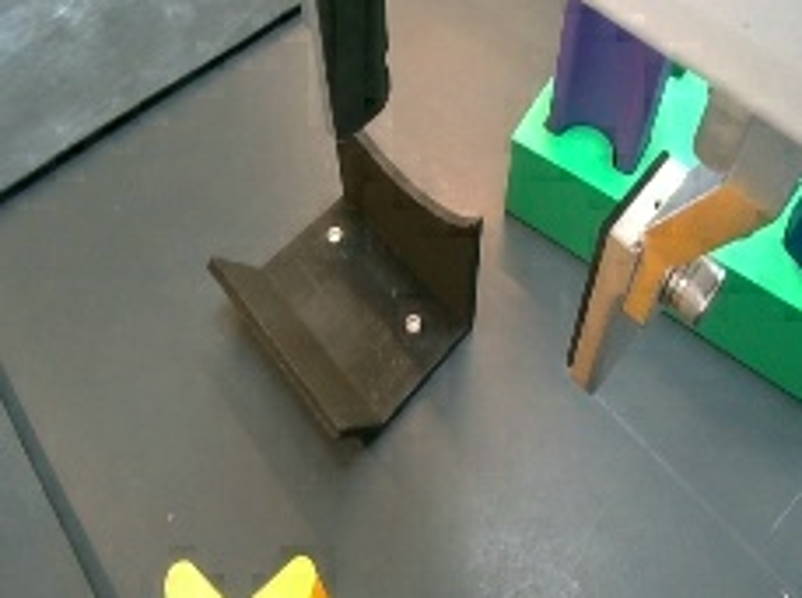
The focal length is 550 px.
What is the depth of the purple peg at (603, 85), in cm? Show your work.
Real size ≈ 5.8 cm
Endpoints: (558, 72), (656, 101)
Apparent size = sqrt((656 - 558)^2 + (101 - 72)^2) = 102 px
Distance = focal length * real size / apparent size = 550 * 5.8 / 102 = 31.3 cm
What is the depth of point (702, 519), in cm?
29.2
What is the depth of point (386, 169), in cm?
32.5
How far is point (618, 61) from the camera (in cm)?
31.2
